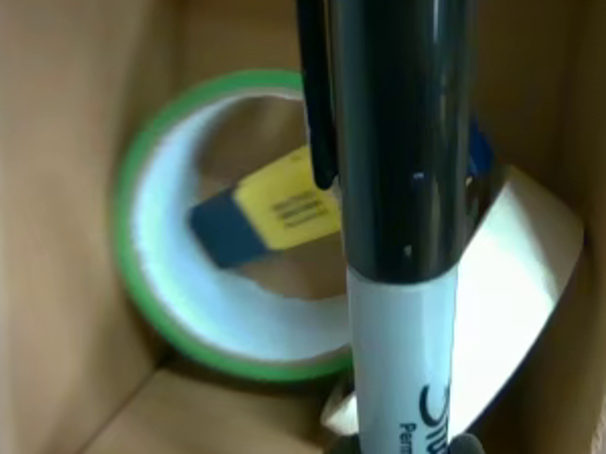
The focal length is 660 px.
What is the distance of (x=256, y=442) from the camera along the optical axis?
204 millimetres

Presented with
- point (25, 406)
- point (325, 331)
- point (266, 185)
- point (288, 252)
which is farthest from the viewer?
point (288, 252)

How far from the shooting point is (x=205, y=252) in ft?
0.755

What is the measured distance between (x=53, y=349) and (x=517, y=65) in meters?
0.160

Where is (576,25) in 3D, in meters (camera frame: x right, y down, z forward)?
(0.088, -0.066, 0.202)

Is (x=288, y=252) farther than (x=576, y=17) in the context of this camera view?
Yes

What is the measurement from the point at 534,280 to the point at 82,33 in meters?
0.127

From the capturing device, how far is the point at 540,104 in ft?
0.693

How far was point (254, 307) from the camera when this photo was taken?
0.765ft

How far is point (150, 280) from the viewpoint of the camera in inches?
7.90

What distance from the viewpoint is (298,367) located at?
199 millimetres

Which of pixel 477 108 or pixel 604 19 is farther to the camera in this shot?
pixel 477 108

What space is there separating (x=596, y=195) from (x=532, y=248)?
0.080 ft

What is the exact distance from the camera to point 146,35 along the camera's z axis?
0.209 metres

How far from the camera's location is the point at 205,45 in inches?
9.06

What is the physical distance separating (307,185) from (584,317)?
8.1cm

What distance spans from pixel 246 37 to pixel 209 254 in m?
0.074

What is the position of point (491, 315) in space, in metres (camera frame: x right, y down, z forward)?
(0.043, 0.020, 0.147)

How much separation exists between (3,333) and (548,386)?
0.139 metres

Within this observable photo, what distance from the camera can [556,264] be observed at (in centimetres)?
15.0

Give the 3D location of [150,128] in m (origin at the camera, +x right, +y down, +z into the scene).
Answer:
(-0.040, -0.027, 0.188)

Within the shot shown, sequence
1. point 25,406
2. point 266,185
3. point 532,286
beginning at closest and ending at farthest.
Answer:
point 532,286
point 25,406
point 266,185

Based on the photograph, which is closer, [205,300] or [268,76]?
[268,76]
